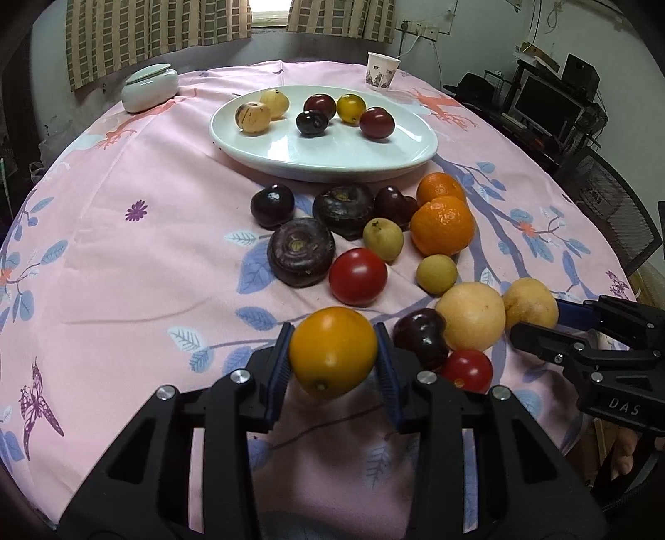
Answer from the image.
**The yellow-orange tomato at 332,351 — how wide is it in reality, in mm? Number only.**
37

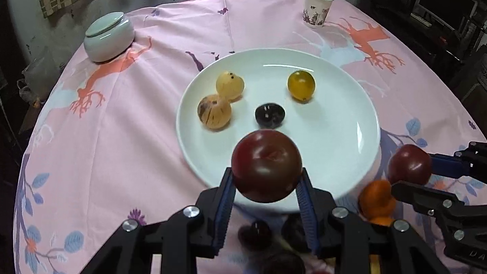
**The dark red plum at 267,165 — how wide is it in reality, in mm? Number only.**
36

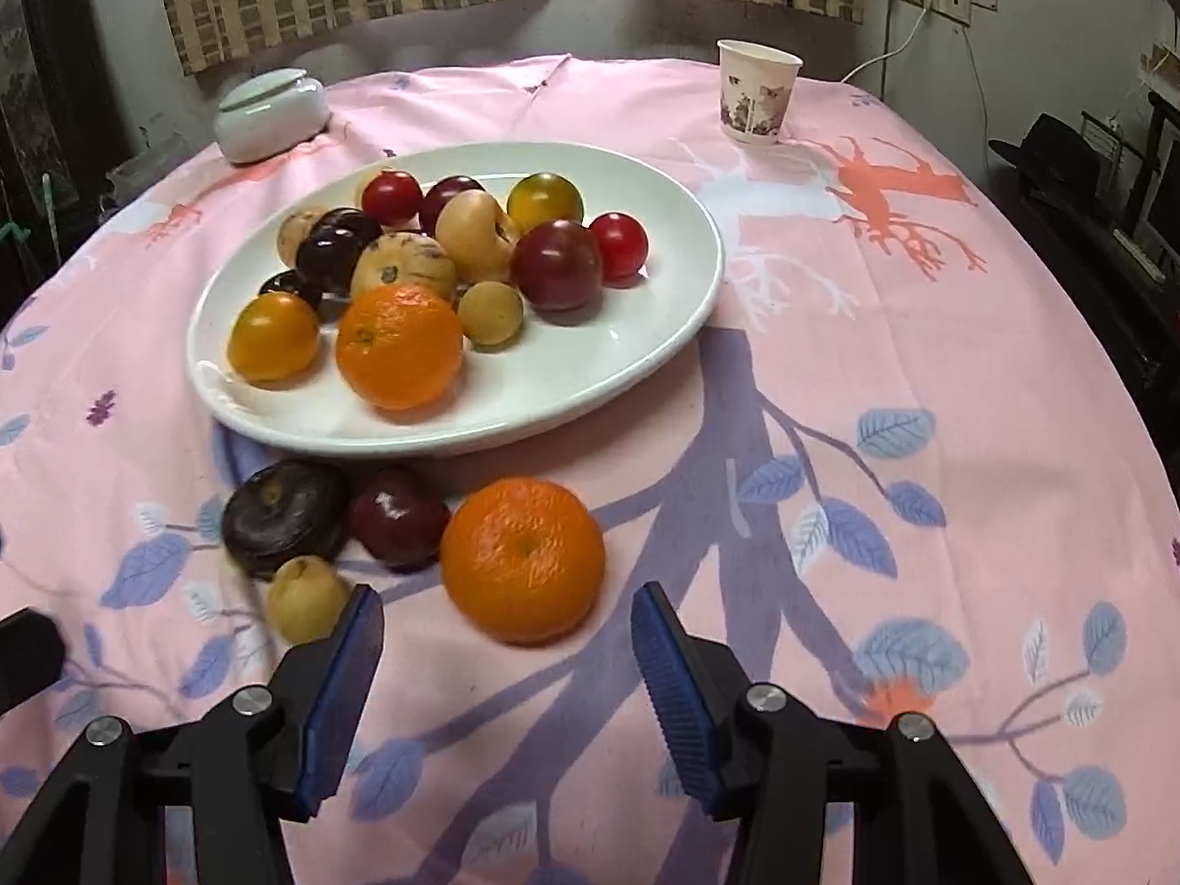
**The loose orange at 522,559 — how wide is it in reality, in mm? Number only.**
44

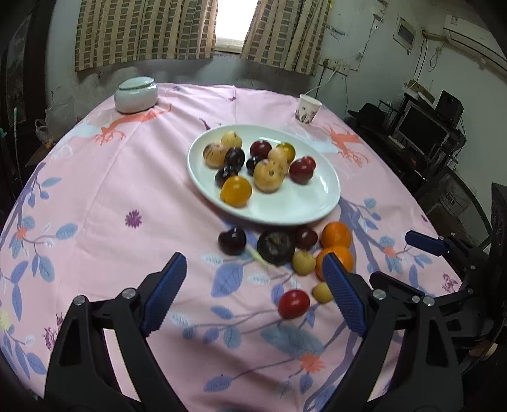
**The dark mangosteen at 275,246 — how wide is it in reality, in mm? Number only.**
44

